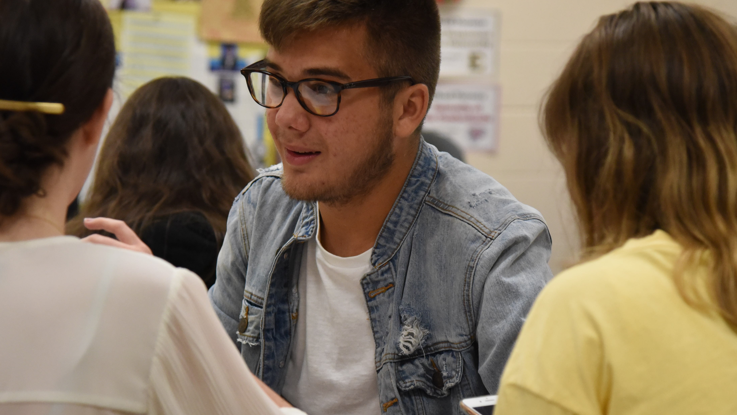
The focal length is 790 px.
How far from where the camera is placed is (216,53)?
3.15 m

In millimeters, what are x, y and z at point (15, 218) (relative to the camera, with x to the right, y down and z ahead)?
(-370, 11, 810)

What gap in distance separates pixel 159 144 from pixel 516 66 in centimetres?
191

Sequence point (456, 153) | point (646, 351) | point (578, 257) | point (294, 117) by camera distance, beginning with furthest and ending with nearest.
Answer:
point (456, 153), point (294, 117), point (578, 257), point (646, 351)

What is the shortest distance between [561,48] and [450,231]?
234 centimetres

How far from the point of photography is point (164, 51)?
3097 millimetres

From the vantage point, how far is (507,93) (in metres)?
3.42

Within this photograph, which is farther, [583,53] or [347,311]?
[347,311]

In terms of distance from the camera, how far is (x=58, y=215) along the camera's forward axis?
0.85 meters

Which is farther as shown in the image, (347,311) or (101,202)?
(101,202)

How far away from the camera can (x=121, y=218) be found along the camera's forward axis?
1883mm

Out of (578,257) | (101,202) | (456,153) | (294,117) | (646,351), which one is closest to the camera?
(646,351)

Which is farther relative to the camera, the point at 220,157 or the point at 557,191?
the point at 557,191

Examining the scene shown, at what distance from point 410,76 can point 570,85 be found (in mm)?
544

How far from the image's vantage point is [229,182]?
2004 mm

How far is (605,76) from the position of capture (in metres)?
0.89

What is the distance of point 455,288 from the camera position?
1319 millimetres

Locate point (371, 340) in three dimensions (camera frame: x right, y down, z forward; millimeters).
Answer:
(5, 231, 1383)

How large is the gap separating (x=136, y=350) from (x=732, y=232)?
2.04ft

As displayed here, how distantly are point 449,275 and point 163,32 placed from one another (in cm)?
216

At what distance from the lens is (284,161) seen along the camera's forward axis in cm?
141

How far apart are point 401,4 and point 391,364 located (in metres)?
0.63

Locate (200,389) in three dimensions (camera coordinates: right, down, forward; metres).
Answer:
(-0.18, 0.19, 0.84)
